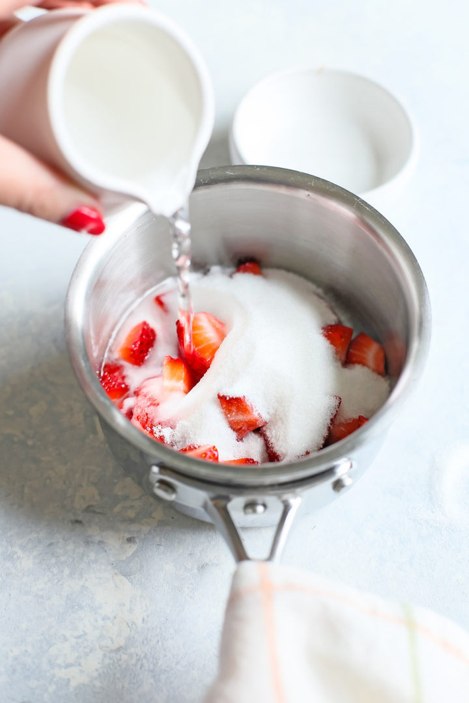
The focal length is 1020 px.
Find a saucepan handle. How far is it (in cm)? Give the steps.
Location: (232, 530)
Edges: (213, 524), (289, 528)
Size in pixels = √((289 - 213)² + (528 - 524)²) = 76 px
Physical size ≈ 3.1 cm
Distance = focal length × physical size / size in pixels = 1020 × 3.1 / 76 = 41.6 cm
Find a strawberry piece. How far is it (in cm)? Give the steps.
Location: (202, 341)
Edges: (194, 372), (208, 313)
Size in pixels = √((208 - 194)² + (372 - 313)²) = 61 px
Physical size ≈ 3.0 cm
Distance = focal length × physical size / size in pixels = 1020 × 3.0 / 61 = 50.2 cm
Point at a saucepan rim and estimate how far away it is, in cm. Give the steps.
Location: (264, 469)
Edges: (76, 374), (425, 292)
Size in pixels = √((425 - 76)² + (374 - 292)²) = 359 px
Physical size ≈ 15.1 cm
Distance = focal length × physical size / size in pixels = 1020 × 15.1 / 359 = 42.9 cm
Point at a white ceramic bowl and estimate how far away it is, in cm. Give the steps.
Location: (327, 130)
Edges: (237, 109), (415, 151)
Size in pixels = √((415 - 237)² + (151 - 109)²) = 183 px
Physical size ≈ 10.4 cm
Distance = focal length × physical size / size in pixels = 1020 × 10.4 / 183 = 58.0 cm
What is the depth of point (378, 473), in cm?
50.2
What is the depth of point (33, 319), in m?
0.54
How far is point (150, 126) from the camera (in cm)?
39.4
